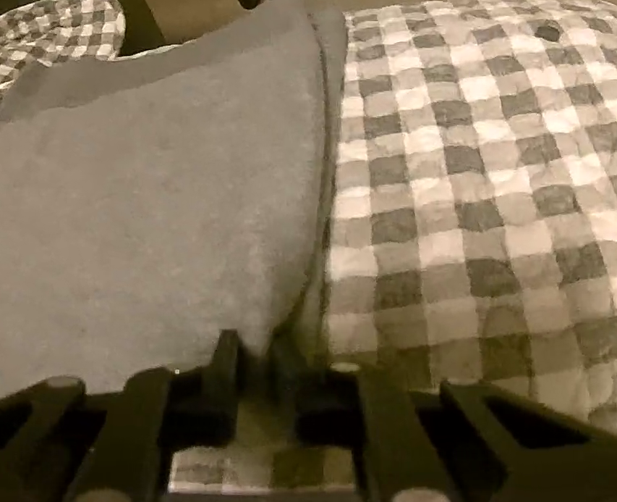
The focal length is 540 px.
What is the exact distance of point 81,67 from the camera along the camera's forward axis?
0.354m

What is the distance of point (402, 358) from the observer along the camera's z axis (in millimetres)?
183

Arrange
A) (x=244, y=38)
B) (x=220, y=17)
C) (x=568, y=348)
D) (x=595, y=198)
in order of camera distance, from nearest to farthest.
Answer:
(x=568, y=348)
(x=595, y=198)
(x=244, y=38)
(x=220, y=17)

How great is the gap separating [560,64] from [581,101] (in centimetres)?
3.1

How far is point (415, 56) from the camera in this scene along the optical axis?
282 millimetres

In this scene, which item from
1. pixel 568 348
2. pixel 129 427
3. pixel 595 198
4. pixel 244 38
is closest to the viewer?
pixel 129 427

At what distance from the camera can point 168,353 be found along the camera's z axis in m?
0.171

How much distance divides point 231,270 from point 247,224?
0.022 meters

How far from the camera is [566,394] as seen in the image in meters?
0.158

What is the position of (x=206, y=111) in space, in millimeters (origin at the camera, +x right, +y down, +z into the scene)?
(-51, -70, 261)

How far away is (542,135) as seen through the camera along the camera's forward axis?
22.8cm

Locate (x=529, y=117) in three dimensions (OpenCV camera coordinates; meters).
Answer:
(0.106, -0.061, 0.236)

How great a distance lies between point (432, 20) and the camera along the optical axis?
308 millimetres

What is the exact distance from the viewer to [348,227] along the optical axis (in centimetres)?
22.5

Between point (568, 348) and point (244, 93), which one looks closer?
point (568, 348)

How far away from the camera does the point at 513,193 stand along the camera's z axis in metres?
0.213

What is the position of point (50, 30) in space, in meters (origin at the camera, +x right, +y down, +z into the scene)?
(-0.314, -0.268, 0.565)

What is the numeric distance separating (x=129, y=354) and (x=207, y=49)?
0.203 m

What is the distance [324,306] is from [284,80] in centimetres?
11.7

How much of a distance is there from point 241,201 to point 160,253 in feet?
0.127

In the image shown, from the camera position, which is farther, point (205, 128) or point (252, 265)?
point (205, 128)

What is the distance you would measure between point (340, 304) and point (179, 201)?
0.269ft

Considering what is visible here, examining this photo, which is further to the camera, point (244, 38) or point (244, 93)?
point (244, 38)
